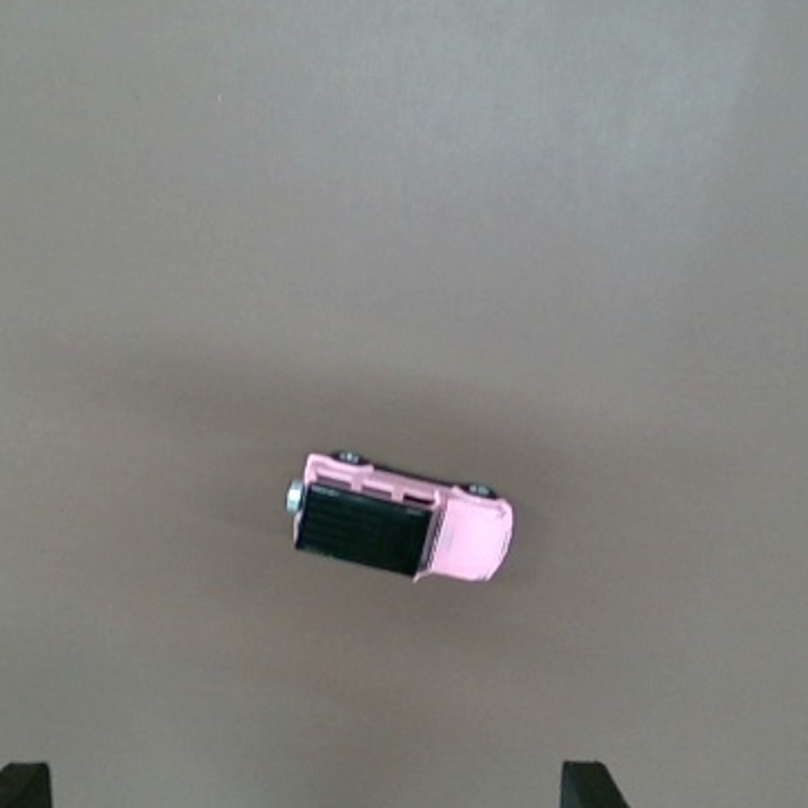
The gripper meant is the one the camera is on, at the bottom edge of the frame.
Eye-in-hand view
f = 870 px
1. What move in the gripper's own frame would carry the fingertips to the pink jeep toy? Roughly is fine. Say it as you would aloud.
Right one centimetre; up zero centimetres; forward thirty-two centimetres.
